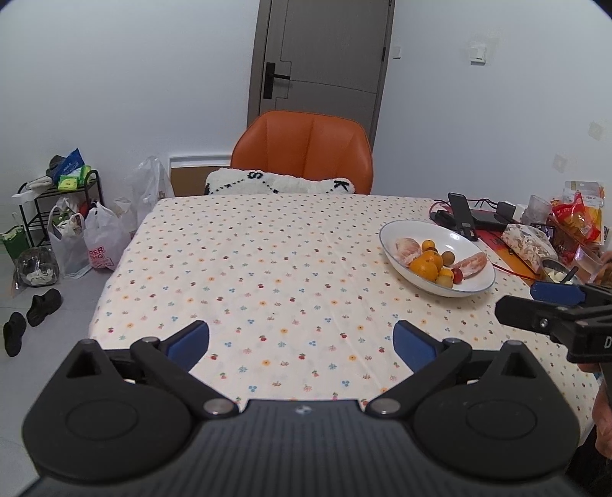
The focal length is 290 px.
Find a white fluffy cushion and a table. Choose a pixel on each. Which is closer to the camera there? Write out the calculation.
White fluffy cushion: pixel (279, 182), depth ≈ 86.6 cm
Table: pixel (237, 268), depth ≈ 38.8 cm
Depths: 38.8 < 86.6
Closer to the camera: table
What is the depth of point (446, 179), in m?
1.254
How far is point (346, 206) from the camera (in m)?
0.615
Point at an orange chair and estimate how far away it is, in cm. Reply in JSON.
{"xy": [304, 151], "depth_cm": 94.0}
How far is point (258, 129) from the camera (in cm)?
89.6
